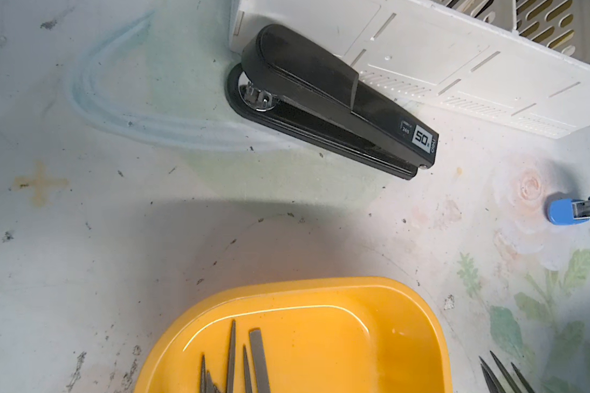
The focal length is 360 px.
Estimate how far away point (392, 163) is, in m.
0.28
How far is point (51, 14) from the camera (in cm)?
20.9
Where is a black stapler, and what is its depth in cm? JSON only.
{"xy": [290, 88], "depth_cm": 20.7}
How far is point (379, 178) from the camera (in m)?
0.28
